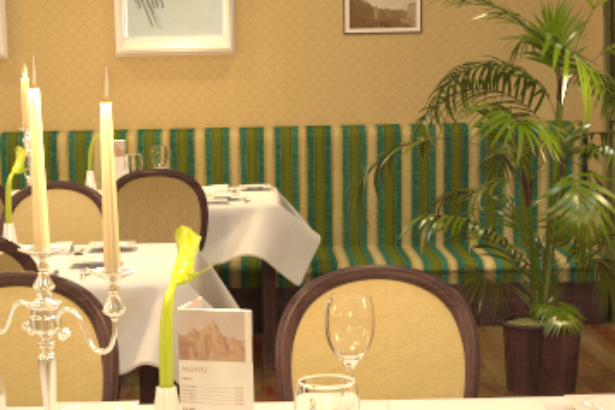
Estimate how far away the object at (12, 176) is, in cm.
502.2
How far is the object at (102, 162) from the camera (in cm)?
738.7
